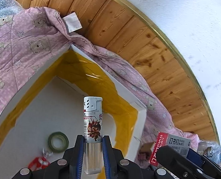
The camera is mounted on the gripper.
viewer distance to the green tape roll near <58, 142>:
22.9 centimetres
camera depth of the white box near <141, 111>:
28.3 centimetres
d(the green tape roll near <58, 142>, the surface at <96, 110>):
17.2 centimetres
